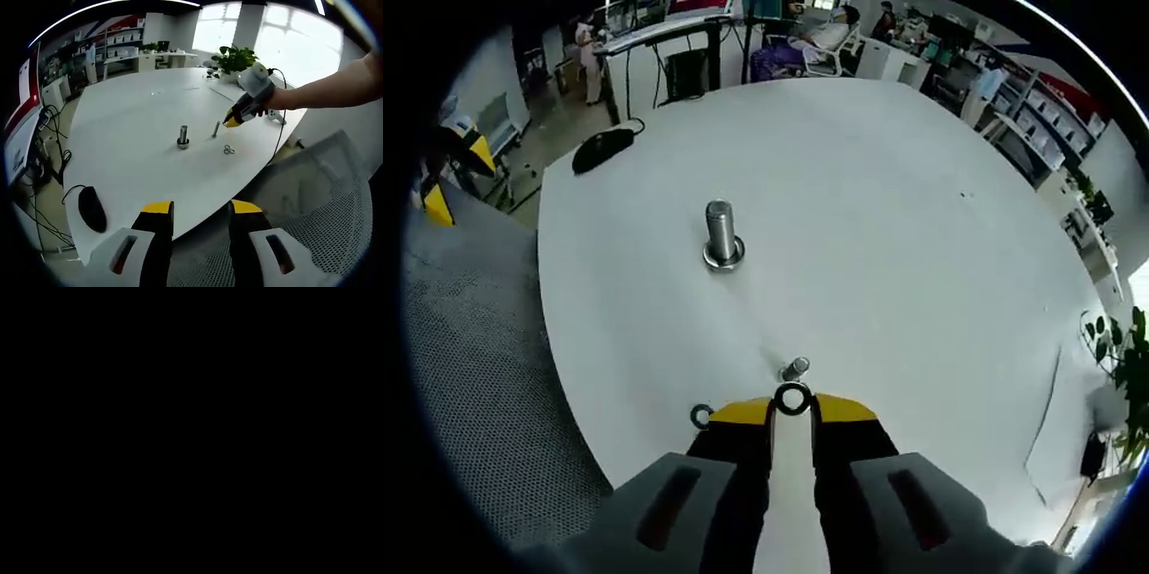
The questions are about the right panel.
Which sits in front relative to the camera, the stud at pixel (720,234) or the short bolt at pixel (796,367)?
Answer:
The short bolt
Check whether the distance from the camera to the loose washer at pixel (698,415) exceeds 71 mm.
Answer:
Yes
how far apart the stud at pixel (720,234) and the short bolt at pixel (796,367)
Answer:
107 mm
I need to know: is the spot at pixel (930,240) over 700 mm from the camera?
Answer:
No
